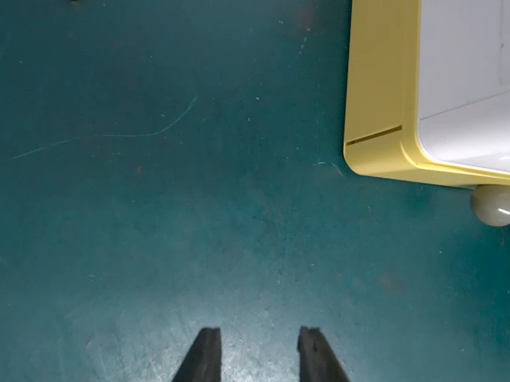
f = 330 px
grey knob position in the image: (495, 205)
